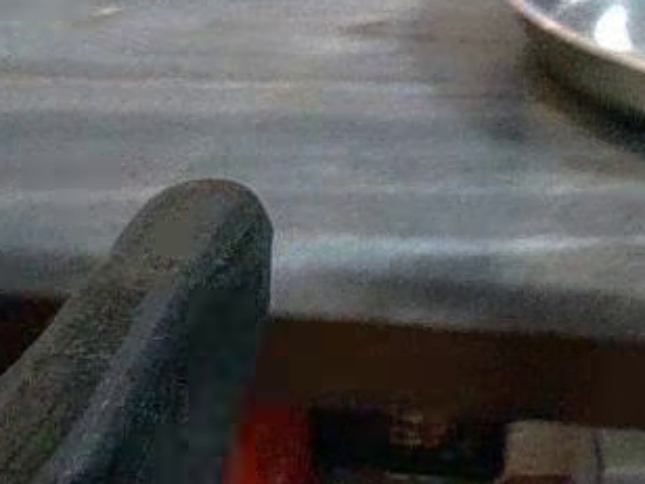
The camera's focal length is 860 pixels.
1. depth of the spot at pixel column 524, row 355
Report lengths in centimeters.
20.2
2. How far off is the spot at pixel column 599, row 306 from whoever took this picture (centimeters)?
19.0
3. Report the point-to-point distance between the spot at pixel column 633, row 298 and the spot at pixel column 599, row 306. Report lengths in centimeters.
0.8
